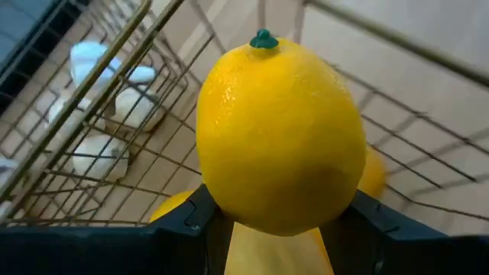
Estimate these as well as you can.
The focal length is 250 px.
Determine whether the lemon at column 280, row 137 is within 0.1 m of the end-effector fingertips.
Yep
